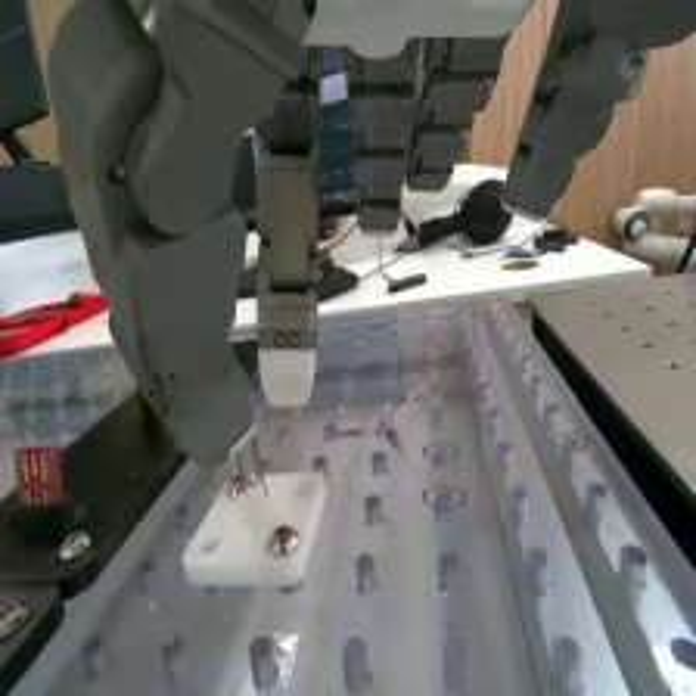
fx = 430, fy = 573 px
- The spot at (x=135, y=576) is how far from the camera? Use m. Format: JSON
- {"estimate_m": 0.136}
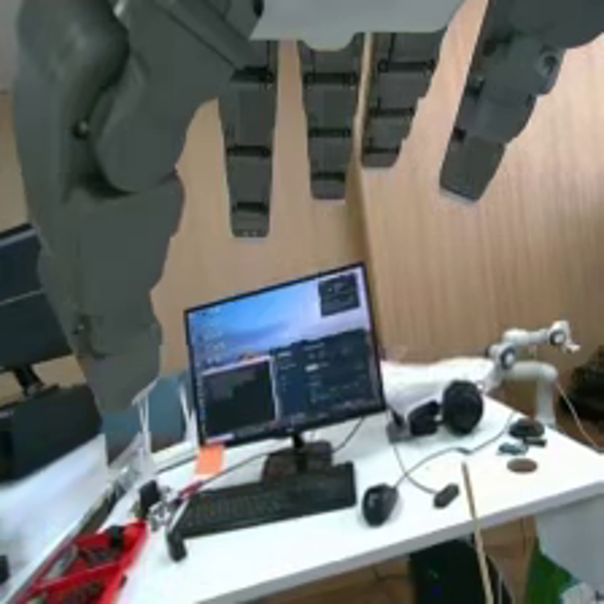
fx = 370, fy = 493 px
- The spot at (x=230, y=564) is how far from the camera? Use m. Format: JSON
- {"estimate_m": 0.715}
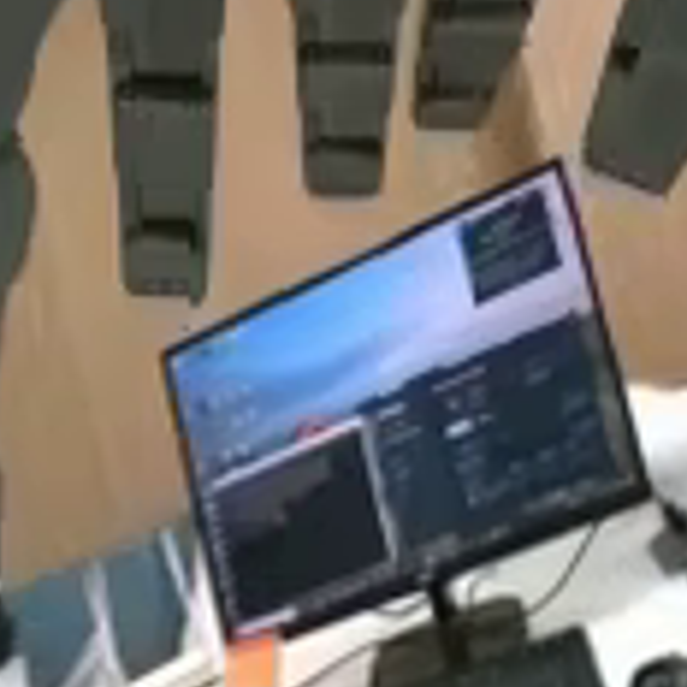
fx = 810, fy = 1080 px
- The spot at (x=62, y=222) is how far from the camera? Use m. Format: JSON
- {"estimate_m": 2.650}
